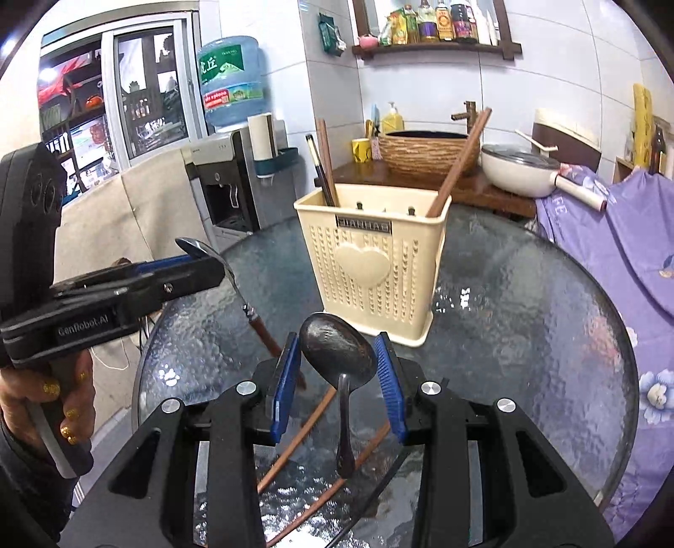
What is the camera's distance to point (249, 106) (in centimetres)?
81.7

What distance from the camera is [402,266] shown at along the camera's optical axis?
224 mm

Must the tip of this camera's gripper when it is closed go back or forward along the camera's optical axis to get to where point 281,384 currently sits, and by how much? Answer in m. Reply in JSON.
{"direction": "back", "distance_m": 0.046}

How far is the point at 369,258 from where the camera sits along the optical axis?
0.773 ft

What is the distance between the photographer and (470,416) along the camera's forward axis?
0.065 metres

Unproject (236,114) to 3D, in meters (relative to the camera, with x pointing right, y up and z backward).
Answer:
(-0.385, 0.609, -0.813)

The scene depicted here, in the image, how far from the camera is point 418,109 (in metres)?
0.983

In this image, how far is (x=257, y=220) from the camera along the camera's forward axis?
38.95 inches

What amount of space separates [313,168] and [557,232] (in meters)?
0.922

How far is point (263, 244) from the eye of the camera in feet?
1.756

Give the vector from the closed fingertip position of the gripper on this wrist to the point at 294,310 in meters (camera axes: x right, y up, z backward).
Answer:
(-0.059, -0.017, -0.225)

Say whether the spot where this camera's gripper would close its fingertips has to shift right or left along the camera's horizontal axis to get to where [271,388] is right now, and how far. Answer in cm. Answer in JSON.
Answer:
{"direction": "left", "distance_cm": 2.3}

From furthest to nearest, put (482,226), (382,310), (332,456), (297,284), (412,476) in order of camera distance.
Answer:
(482,226) → (297,284) → (382,310) → (332,456) → (412,476)

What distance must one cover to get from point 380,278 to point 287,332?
14.9 cm

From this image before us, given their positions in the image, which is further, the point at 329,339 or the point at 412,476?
the point at 412,476

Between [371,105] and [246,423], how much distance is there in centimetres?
135.5

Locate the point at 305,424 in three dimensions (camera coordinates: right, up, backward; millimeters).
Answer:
(-29, -143, -212)

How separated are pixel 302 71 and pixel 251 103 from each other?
0.760ft

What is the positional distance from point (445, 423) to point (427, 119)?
4.107 ft

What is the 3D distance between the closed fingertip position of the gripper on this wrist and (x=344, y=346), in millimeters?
14

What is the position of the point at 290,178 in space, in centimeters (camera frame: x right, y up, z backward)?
(-20.4, 40.9, -107.5)

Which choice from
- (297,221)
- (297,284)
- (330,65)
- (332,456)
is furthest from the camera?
(330,65)

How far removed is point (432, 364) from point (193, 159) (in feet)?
3.790

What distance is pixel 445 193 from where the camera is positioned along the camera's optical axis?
0.709 ft

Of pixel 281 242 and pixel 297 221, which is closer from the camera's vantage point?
pixel 281 242

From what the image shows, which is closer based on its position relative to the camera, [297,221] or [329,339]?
[329,339]

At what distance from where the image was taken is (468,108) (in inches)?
31.48
